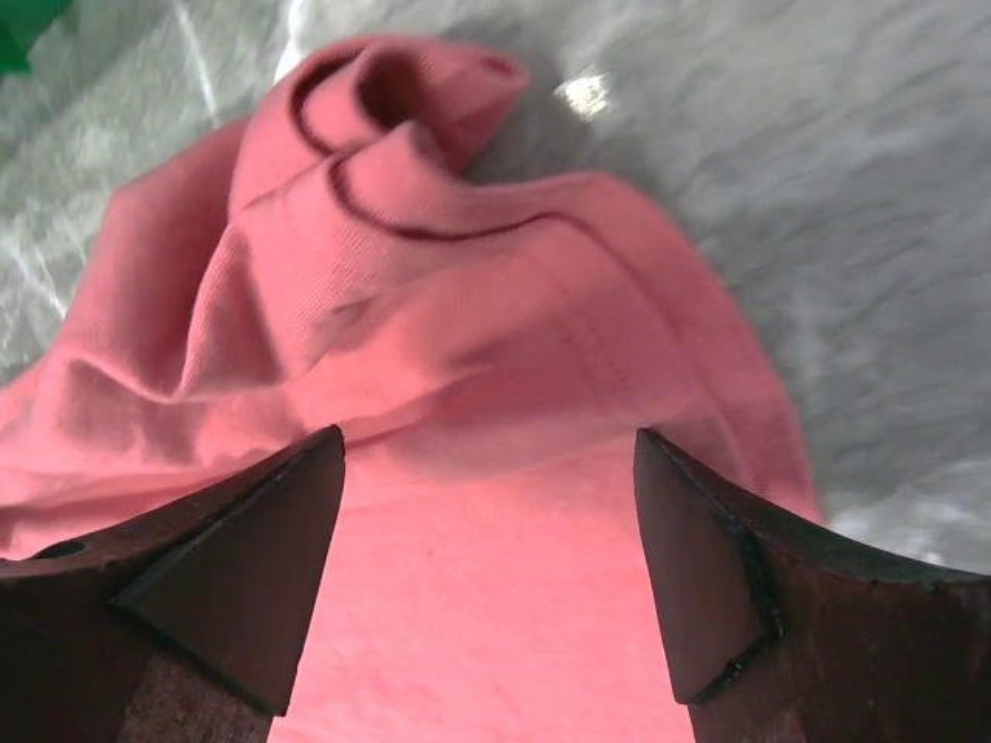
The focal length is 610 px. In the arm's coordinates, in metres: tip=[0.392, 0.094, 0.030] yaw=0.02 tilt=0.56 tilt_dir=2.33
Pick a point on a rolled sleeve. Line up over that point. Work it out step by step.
Rolled sleeve: pixel (418, 171)
Where the gripper would land: (493, 435)
Gap right in the image ≈ -0.004 m
Gap up in the image ≈ 0.066 m
Image right, in the arm's axes = (cos(yaw), sin(yaw)) = (cos(0.02), sin(0.02)) = (1.000, 0.020)
Image up, in the arm's axes = (-sin(yaw), cos(yaw)) = (-0.020, 1.000)
Move = gap right × image right + gap up × image up = -0.004 × (1.000, 0.020) + 0.066 × (-0.020, 1.000) = (-0.005, 0.066) m
Target = tip + move = (0.392, 0.094) + (-0.005, 0.066) = (0.387, 0.160) m
Length of the move = √((-0.005)² + 0.066²) = 0.066 m
Lined up before the move (within 0.02 m)? 0.066 ≥ 0.02, so no
